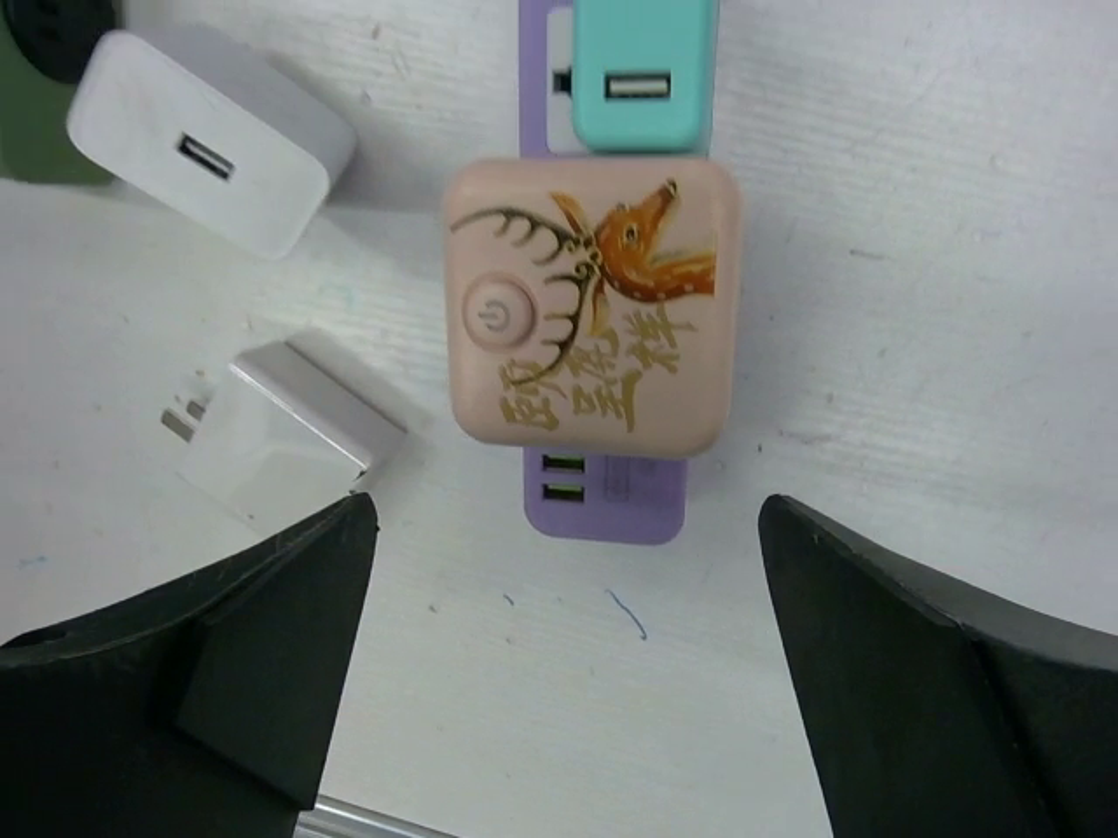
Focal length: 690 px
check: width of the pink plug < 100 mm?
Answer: yes
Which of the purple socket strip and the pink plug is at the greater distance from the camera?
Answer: the purple socket strip
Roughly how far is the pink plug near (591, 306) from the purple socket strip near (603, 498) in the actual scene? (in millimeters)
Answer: about 87 mm
